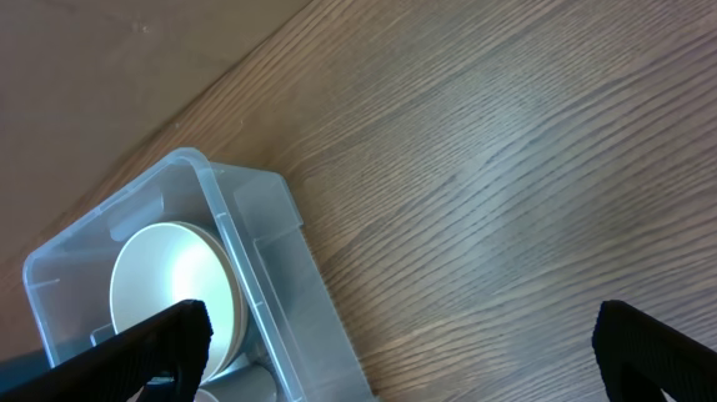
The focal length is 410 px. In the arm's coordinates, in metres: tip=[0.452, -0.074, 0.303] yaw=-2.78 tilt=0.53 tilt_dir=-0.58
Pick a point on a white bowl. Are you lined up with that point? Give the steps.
White bowl: at (170, 270)
Going straight down, the gripper lands at: (502, 211)
Offset right in the image ≈ -0.349 m
Offset up in the image ≈ -0.073 m
Image right, in the arm's axes = (cos(yaw), sin(yaw)) = (cos(-2.78), sin(-2.78)) = (-0.935, -0.354)
Image up, in the arm's axes = (-sin(yaw), cos(yaw)) = (0.354, -0.935)
Move = offset right · image right + offset up · image up = -0.349 · (-0.935, -0.354) + (-0.073) · (0.354, -0.935) = (0.300, 0.192) m
Goal = tip + move = (0.452, -0.074) + (0.300, 0.192) = (0.752, 0.118) m
Length of the move = √(0.300² + 0.192²) = 0.356 m
Lined up (within 0.02 m)? 0.356 ≥ 0.02, so no
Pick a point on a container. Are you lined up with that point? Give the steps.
Container: at (265, 235)
Going straight down, the gripper lands at: (502, 211)
Offset right in the image ≈ -0.234 m
Offset up in the image ≈ -0.030 m
Image right, in the arm's axes = (cos(yaw), sin(yaw)) = (cos(-2.78), sin(-2.78)) = (-0.935, -0.354)
Image up, in the arm's axes = (-sin(yaw), cos(yaw)) = (0.354, -0.935)
Move = offset right · image right + offset up · image up = -0.234 · (-0.935, -0.354) + (-0.030) · (0.354, -0.935) = (0.208, 0.111) m
Goal = tip + move = (0.452, -0.074) + (0.208, 0.111) = (0.660, 0.037) m
Length of the move = √(0.208² + 0.111²) = 0.236 m
Lined up (within 0.02 m)? 0.236 ≥ 0.02, so no
